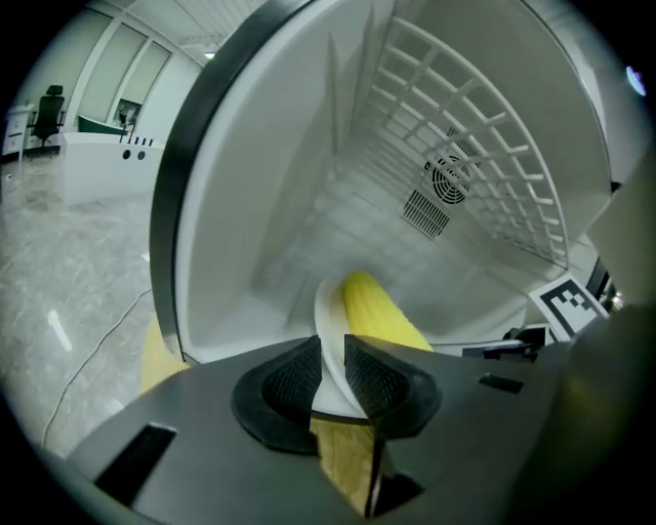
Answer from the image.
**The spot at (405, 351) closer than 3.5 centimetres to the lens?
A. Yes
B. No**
B

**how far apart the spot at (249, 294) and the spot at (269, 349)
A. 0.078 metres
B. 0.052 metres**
A

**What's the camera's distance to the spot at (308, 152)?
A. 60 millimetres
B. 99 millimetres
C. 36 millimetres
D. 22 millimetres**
B

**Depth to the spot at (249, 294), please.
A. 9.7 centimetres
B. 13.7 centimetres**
B

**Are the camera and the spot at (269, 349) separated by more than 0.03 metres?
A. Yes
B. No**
A

